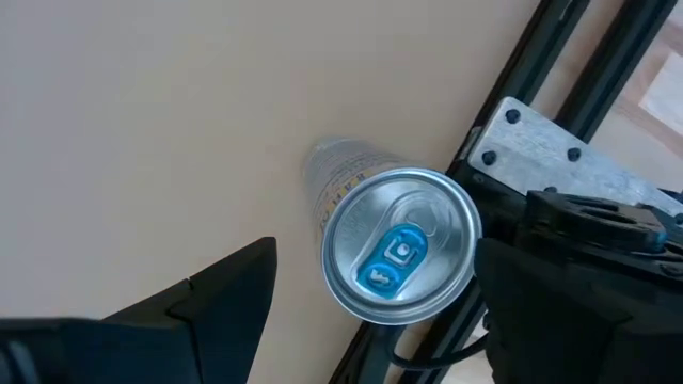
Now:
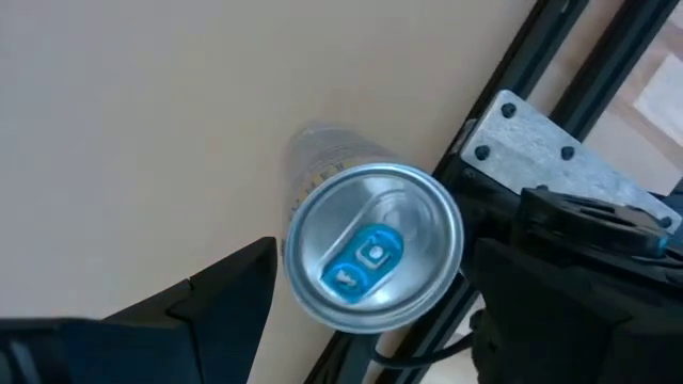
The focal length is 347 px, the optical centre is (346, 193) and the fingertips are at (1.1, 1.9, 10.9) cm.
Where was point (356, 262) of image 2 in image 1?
[387, 261]
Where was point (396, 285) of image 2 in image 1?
[422, 279]
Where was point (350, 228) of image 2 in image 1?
[378, 230]
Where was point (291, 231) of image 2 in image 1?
[326, 239]
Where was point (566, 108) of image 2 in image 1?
[570, 111]
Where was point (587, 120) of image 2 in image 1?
[592, 121]
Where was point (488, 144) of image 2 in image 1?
[494, 149]
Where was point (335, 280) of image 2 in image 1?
[369, 279]
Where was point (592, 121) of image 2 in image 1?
[597, 122]
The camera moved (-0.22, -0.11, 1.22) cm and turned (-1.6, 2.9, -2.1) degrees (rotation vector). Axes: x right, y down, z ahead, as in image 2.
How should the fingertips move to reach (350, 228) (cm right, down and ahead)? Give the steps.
In image 1: (378, 230)
Lens distortion: small
Without the rotation = (378, 230) rotated by (1.6, -2.9, 2.1) degrees = (359, 221)
Disparity in x = 359 - 350 = 9 px, too small to triangulate
Depth by eye ≈ 10.3 cm
Right of the camera = (x - centre x) * depth / focal length = (350 - 346) * 10.3 / 347 = 0.1 cm
Down from the camera = (y - centre y) * depth / focal length = (228 - 193) * 10.3 / 347 = 1.0 cm
Offset = (right, down, depth) - fingertips = (0.1, 1.0, 10.3) - (1.1, 1.9, 10.9) = (-1.0, -0.9, -0.6) cm
Between the fingers? yes
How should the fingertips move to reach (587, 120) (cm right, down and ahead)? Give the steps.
In image 1: (592, 121)
Lens distortion: small
Without the rotation = (592, 121) rotated by (1.6, -2.9, 2.1) degrees = (570, 122)
Disparity in x = 570 - 587 = -17 px
Pixels from centre = 570 - 346 = 224 px
Depth = (focal length * move right - pixels from centre * move ahead) / disparity = (347 * (-0.22) - 224 * 1.22) / (-17) = (-76.34 - 273.28) / (-17) = -349.62 / (-17) = 20.6 cm
Right of the camera ≈ 14.5 cm
Down from the camera ≈ -4.4 cm
Offset = (right, down, depth) - fingertips = (14.5, -4.4, 20.6) - (1.1, 1.9, 10.9) = (13.4, -6.3, 9.7) cm
Between the fingers? no
